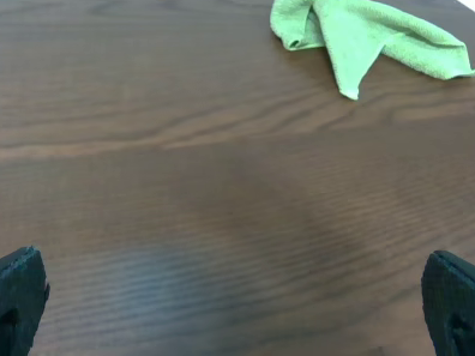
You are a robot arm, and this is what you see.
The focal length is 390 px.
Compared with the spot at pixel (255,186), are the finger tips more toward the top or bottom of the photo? Bottom.
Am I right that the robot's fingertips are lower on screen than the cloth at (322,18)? Yes.
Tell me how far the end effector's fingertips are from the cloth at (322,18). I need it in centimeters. 39.4 centimeters.
